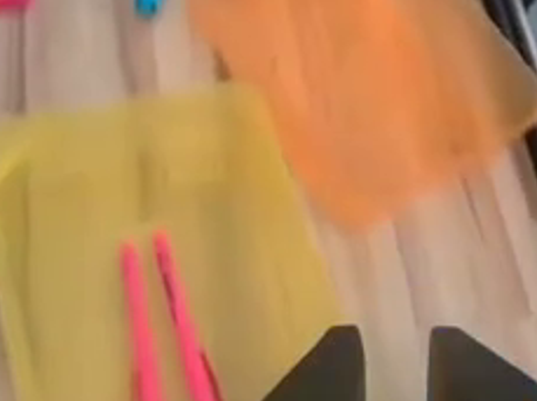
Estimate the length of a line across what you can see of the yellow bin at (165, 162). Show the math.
Physical span ≈ 20.4 cm
Edge pixels: (4, 329), (321, 265)
Span in pixels = √((321 - 4)² + (329 - 265)²) = 323 px
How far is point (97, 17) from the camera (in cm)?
58.0
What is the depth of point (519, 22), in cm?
66.6
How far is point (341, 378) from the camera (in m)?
0.086
